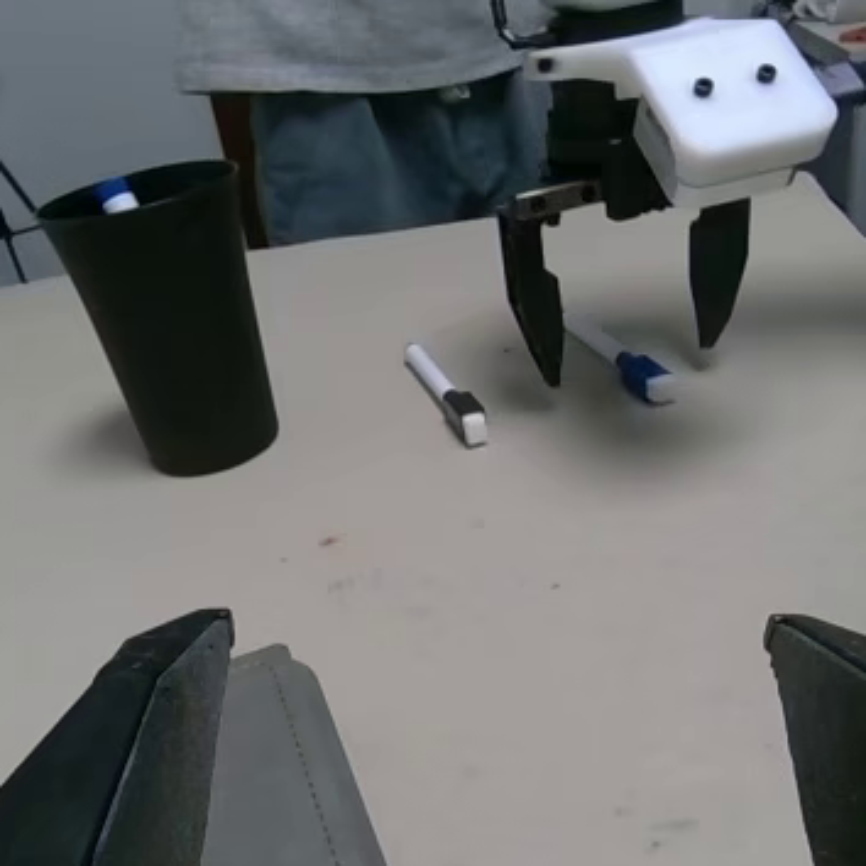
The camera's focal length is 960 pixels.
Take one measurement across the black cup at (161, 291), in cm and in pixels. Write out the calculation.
Real span ≈ 13.4 cm
Edges: (132, 174), (207, 473)
Apparent span = √((207 − 132)² + (473 − 174)²) = 308 px
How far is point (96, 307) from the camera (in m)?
0.373
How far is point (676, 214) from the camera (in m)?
0.598
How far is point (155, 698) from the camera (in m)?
0.097
